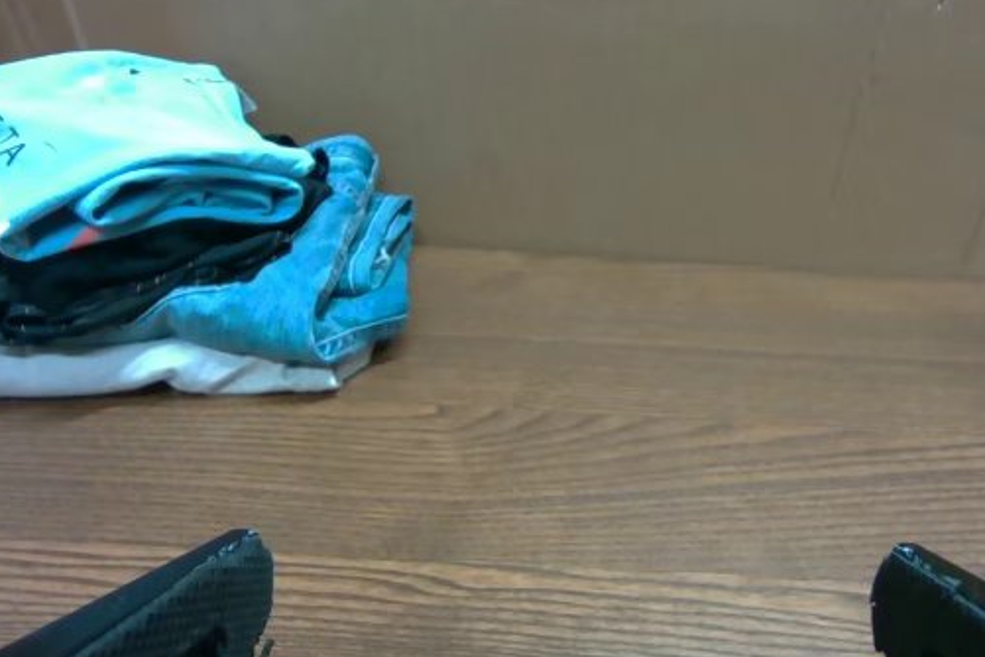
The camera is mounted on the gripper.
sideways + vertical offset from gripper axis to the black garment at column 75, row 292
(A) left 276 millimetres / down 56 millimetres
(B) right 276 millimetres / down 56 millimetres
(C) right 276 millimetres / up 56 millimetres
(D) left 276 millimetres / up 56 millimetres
(A) left 276 millimetres / down 56 millimetres
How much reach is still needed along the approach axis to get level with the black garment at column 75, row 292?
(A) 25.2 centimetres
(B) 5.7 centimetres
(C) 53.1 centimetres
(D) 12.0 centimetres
(A) 25.2 centimetres
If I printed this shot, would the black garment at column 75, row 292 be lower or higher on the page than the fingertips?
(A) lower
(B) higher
(B) higher
